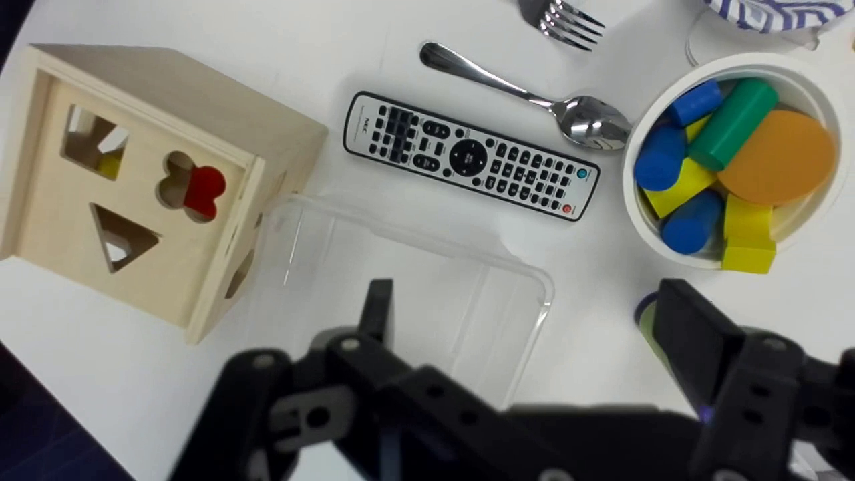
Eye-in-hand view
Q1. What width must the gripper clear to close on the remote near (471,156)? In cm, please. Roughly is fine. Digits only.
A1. 5

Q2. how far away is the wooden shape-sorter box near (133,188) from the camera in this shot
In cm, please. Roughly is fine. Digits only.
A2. 29

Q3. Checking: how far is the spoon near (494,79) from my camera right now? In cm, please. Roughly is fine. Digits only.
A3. 38

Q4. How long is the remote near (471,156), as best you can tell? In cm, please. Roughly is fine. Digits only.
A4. 20

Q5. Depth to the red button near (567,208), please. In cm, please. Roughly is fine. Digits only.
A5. 40

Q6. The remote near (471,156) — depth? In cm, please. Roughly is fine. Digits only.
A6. 38

